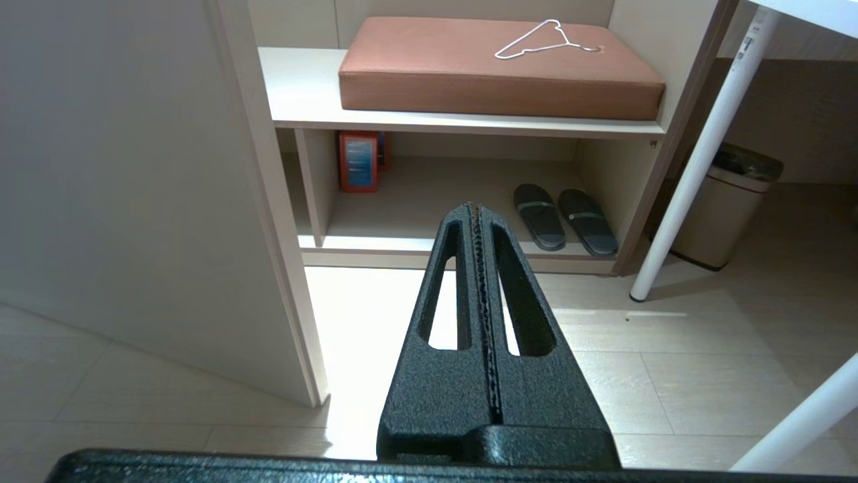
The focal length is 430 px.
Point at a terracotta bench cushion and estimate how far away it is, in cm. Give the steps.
Position in the image: (421, 66)
Endpoints: (343, 61), (658, 73)
Size in the image = sqrt((658 - 343)^2 + (73 - 61)^2) = 315 px
Real size ≈ 67.0 cm
Depth = focal length * real size / size in the image = 430 * 67.0 / 315 = 91.5 cm
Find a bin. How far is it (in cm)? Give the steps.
Position in the image: (743, 173)
Endpoints: (698, 264), (754, 152)
Size in the image = sqrt((754 - 698)^2 + (264 - 152)^2) = 125 px
Real size ≈ 30.8 cm
Depth = focal length * real size / size in the image = 430 * 30.8 / 125 = 106.0 cm
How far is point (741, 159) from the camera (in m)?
1.036
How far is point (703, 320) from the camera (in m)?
1.015
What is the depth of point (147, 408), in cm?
84.7
